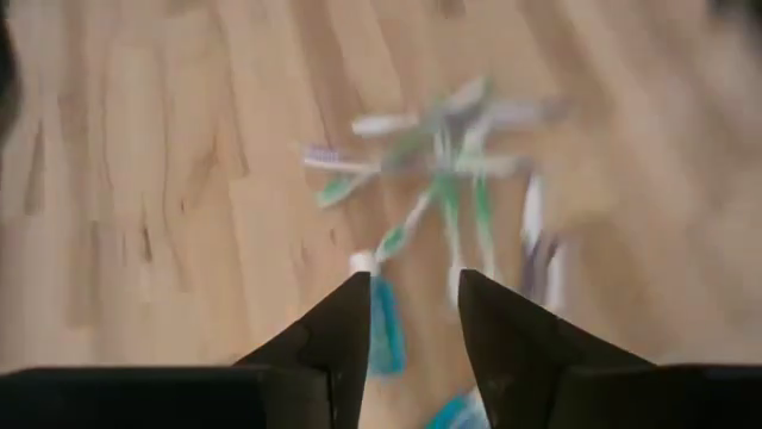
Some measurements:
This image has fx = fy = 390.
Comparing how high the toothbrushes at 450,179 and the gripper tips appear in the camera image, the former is higher.
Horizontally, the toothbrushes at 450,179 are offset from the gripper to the right.
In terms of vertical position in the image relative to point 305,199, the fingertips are further down.
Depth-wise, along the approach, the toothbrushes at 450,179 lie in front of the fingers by 22.5 centimeters.
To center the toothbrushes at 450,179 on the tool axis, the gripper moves 4.6 centimeters to the right and 2.6 centimeters down.
